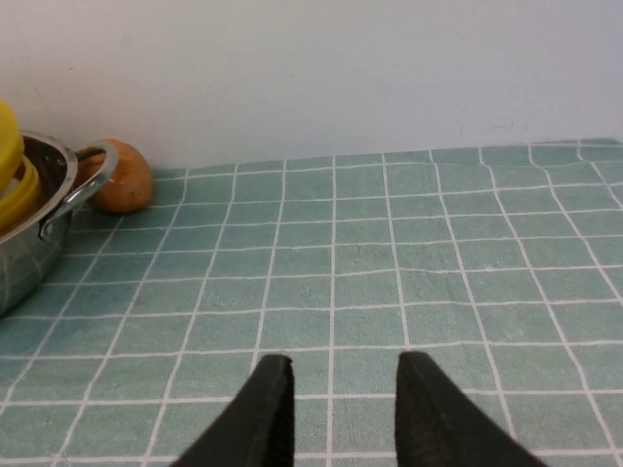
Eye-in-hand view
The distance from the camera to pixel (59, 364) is 38cm.
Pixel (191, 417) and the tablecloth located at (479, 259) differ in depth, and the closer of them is pixel (191, 417).
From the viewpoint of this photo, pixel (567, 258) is 43cm away.
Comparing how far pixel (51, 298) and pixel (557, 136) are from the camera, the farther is pixel (557, 136).
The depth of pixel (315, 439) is 31cm.
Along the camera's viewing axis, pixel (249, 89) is 56cm out.
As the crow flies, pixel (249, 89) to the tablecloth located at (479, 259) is 27cm.
